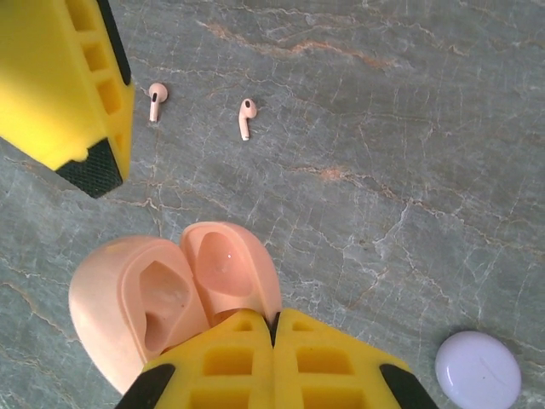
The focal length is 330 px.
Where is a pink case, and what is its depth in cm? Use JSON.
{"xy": [145, 294], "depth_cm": 8.0}
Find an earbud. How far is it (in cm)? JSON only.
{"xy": [249, 111], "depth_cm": 26.4}
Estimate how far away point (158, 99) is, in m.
0.28
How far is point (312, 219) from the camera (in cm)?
25.7
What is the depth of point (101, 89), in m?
0.10
